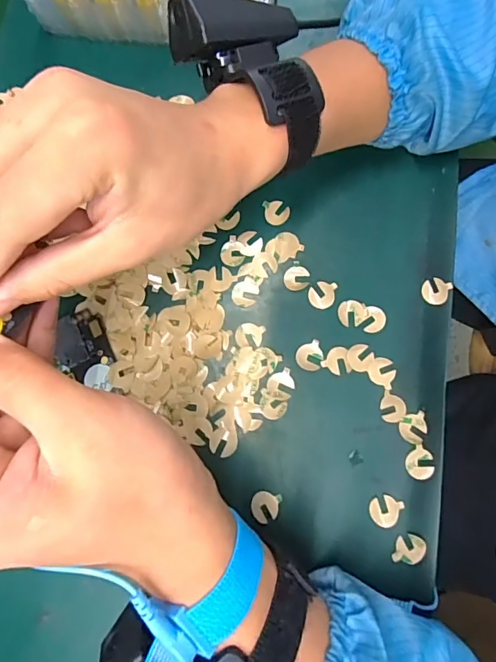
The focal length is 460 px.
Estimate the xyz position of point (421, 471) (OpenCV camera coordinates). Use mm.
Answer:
(107, 83, 294)

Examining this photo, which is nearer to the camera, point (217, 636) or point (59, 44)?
point (217, 636)

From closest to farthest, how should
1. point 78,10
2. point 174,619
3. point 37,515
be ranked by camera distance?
point 37,515 → point 174,619 → point 78,10

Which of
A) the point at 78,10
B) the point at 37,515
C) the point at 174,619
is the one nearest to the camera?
the point at 37,515

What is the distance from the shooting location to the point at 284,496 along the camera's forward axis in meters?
0.300

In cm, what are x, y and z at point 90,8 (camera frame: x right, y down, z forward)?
(-11.1, -22.8, 29.3)

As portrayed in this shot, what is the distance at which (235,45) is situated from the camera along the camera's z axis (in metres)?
0.216

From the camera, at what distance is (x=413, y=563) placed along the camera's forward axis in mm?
289

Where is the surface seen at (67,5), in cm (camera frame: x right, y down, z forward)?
(-12.6, -22.8, 29.1)

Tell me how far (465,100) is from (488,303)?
0.971ft

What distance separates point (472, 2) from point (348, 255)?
0.544 ft

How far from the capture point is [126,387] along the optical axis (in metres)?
0.300

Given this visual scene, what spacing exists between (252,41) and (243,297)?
0.508 ft

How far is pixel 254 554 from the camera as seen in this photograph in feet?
0.740

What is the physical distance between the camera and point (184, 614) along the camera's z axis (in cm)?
20.4

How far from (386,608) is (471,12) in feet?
1.074

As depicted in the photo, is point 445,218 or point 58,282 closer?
point 58,282

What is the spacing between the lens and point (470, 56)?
23.7 centimetres

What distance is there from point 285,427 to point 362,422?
0.049 m

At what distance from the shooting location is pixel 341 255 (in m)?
0.306

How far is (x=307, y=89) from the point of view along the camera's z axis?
209 mm

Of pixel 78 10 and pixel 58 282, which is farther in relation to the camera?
pixel 78 10

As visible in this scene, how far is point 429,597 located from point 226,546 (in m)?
0.153
